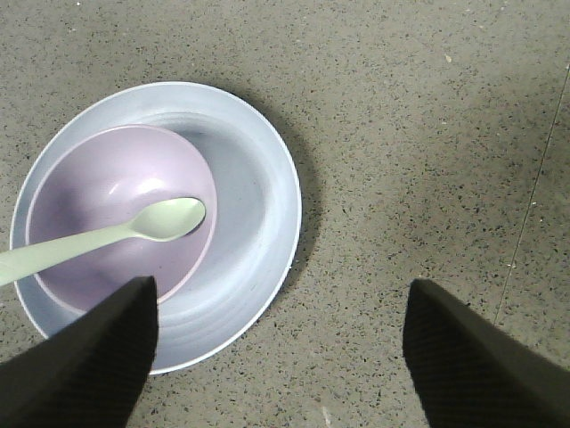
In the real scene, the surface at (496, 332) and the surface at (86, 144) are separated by 0.31 m, point to point.
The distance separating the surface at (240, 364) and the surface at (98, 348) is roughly 0.25 m.
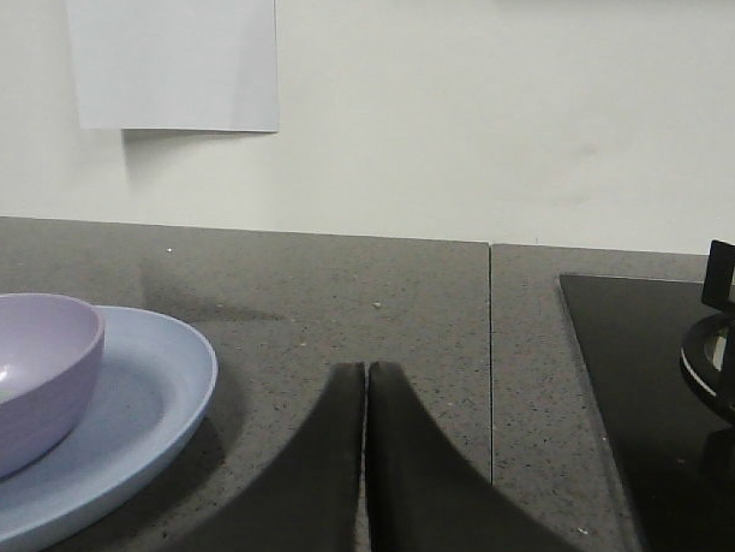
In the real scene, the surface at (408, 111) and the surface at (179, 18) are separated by 0.25 m, point to point.
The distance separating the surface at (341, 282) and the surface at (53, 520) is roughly 0.34 m.
